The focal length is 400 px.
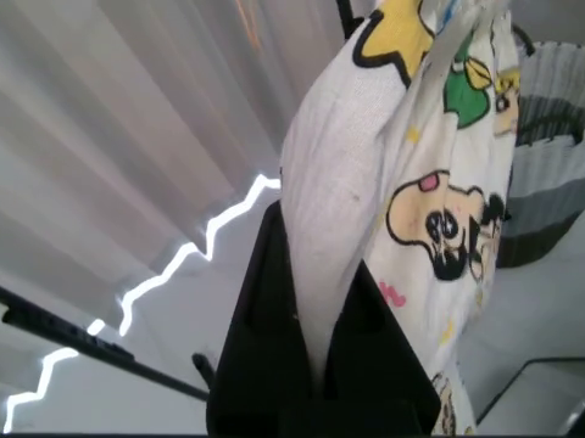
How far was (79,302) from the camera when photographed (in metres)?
1.232

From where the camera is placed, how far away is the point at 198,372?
1.172 metres

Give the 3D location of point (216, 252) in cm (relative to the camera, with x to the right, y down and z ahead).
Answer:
(-27.3, 12.0, 139.8)

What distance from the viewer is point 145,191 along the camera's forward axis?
46.36 inches

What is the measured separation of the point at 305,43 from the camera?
129.5 cm

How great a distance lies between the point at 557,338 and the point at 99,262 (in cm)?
128.4

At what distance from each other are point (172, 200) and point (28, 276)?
467 mm

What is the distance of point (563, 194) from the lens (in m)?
0.833

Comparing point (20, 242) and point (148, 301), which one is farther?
point (148, 301)

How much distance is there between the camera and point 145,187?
1.174m

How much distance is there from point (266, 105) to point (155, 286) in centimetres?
73.6

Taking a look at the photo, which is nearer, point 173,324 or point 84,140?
point 84,140

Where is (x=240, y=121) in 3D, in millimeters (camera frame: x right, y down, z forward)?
(-169, -314, 1272)

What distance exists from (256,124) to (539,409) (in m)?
1.035

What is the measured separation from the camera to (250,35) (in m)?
1.131

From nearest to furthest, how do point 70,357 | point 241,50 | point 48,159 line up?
1. point 48,159
2. point 241,50
3. point 70,357

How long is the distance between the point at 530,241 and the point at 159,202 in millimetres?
1012

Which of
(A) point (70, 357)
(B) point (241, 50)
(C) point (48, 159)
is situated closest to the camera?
(C) point (48, 159)

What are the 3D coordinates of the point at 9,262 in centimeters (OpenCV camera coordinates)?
(-77.0, 11.8, 102.0)

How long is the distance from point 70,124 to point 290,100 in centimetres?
69.7

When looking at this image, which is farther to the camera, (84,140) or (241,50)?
(241,50)

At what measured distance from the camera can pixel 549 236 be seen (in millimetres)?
954

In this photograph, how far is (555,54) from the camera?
3.019ft
